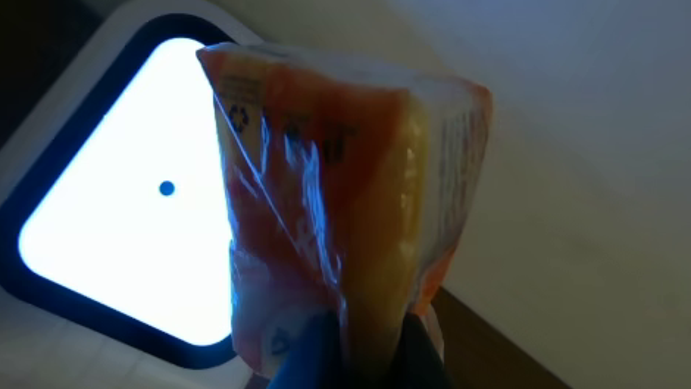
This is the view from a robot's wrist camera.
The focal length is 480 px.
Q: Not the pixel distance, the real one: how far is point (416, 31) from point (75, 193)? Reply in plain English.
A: A string stretched from point (416, 31) to point (75, 193) would measure 11.9 cm.
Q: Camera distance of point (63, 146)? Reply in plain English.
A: The range from the camera to point (63, 146) is 12.1 cm.
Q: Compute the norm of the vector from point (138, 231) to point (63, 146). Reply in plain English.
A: The direct distance between point (138, 231) and point (63, 146) works out to 2.9 cm.
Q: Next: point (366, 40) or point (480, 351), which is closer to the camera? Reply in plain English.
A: Of the two, point (366, 40) and point (480, 351), the one nearest the camera is point (366, 40).
